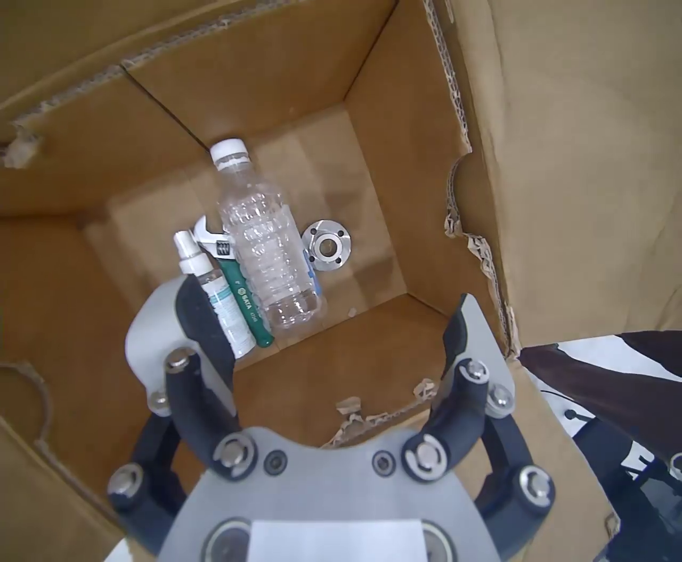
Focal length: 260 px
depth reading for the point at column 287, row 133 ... 24 cm
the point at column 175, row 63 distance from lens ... 11 cm
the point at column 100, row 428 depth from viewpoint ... 17 cm
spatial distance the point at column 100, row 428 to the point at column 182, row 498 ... 17 cm
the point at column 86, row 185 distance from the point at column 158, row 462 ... 21 cm
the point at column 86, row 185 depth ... 18 cm
